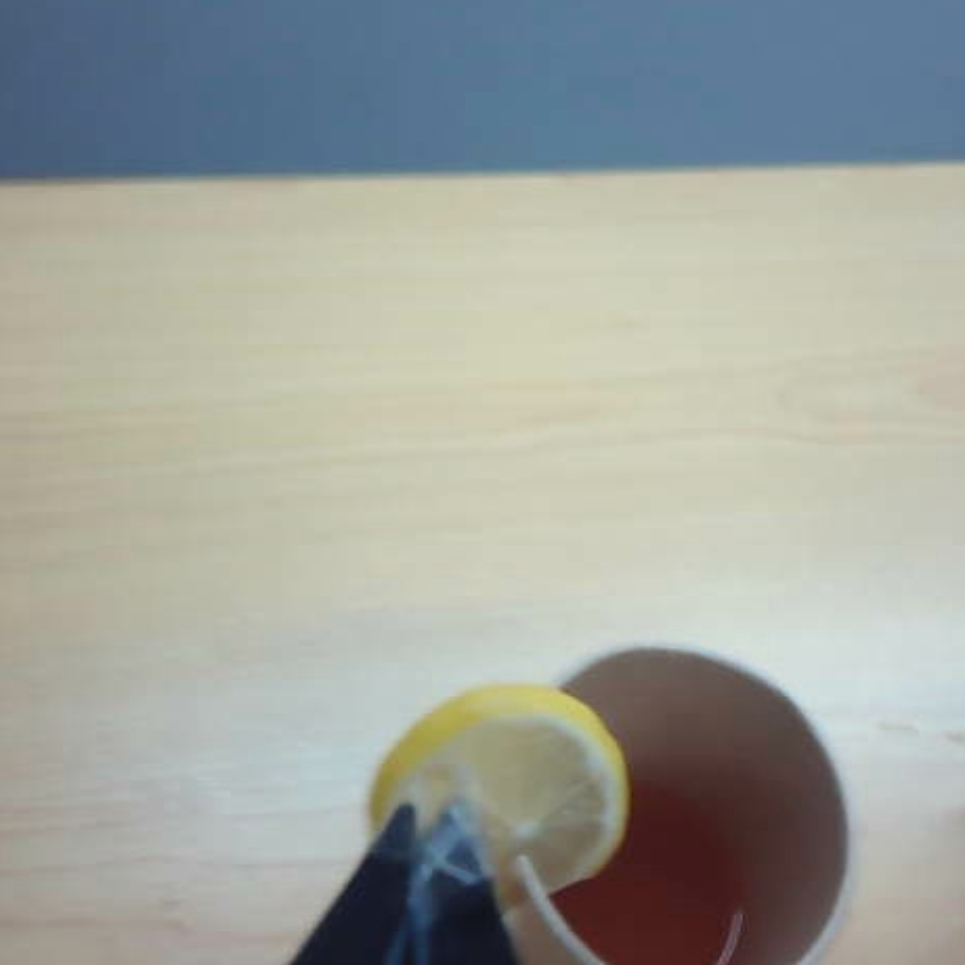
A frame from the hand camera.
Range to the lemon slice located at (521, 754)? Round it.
around 19 cm
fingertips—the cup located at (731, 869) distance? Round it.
around 17 cm
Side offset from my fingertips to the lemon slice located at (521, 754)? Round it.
right by 1 cm
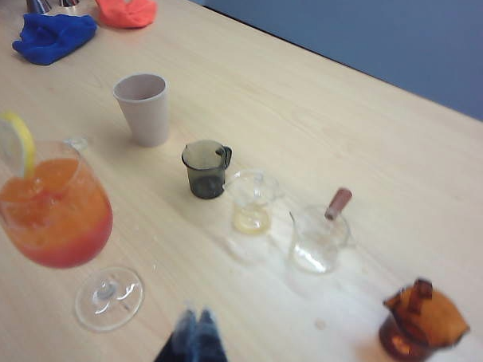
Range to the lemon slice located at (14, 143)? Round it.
around 26 cm
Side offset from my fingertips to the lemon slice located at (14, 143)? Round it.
left by 15 cm
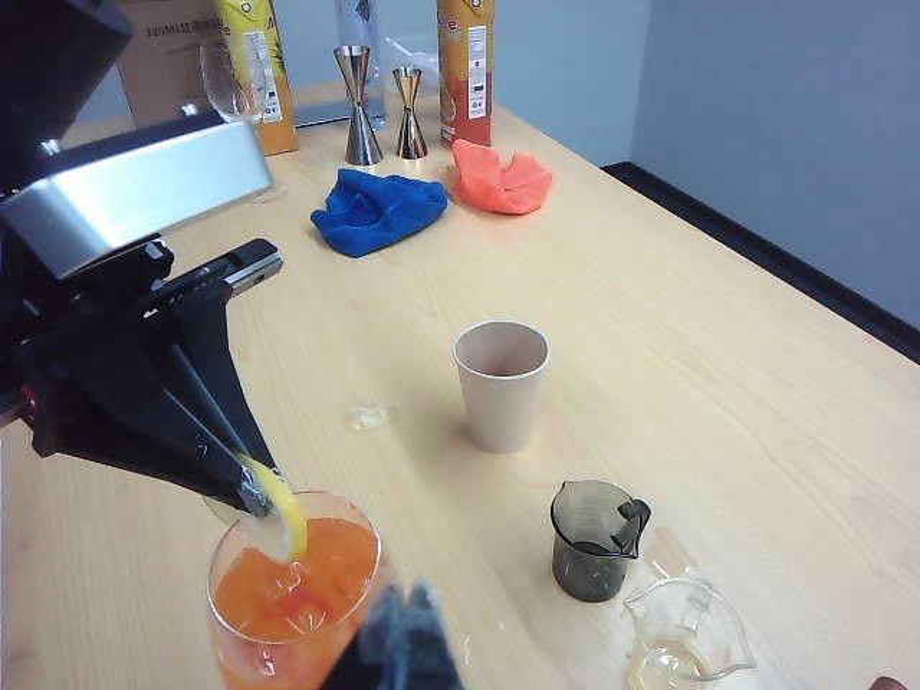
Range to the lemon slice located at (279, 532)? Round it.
around 25 cm
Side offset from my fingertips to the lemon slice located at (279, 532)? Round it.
left by 6 cm
